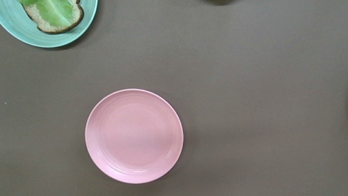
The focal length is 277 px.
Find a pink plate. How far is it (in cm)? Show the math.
Location: (133, 135)
Opposite edges: (99, 101), (169, 171)
Size in the image = √((169 - 99)² + (171 - 101)²) = 99 px
Real size ≈ 20.0 cm
Distance = focal length · real size / size in the image = 277 · 20.0 / 99 = 56.0 cm
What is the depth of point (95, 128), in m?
0.566
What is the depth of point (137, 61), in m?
0.556
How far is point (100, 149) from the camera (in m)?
0.576
